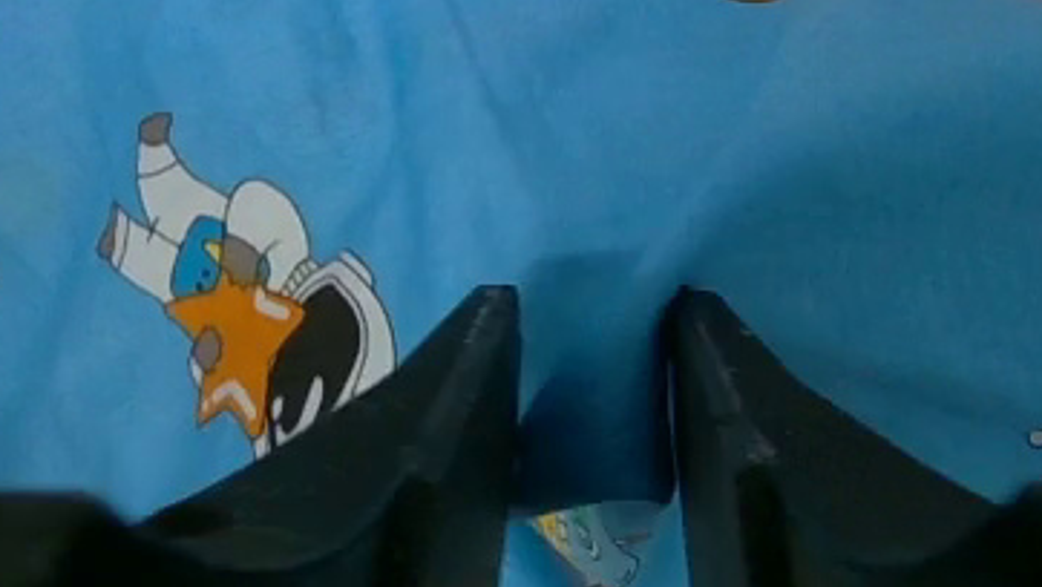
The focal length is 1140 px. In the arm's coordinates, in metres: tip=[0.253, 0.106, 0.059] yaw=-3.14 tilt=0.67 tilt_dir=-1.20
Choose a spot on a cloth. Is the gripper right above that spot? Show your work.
Cloth: pixel (119, 113)
Where the gripper would land: (592, 312)
Gap right in the picture ≈ -0.094 m
Gap up in the picture ≈ 0.016 m
Picture right, in the arm's axes = (cos(yaw), sin(yaw)) = (cos(-3.14), sin(-3.14)) = (-1.000, -0.002)
Picture up, in the arm's axes = (-sin(yaw), cos(yaw)) = (0.002, -1.000)
Move = gap right × picture right + gap up × picture up = -0.094 × (-1.000, -0.002) + 0.016 × (0.002, -1.000) = (0.094, -0.016) m
Target = tip + move = (0.253, 0.106) + (0.094, -0.016) = (0.347, 0.090) m
Length of the move = √(0.094² + (-0.016)²) = 0.095 m
Lined up (within 0.02 m)? 0.095 ≥ 0.02, so no
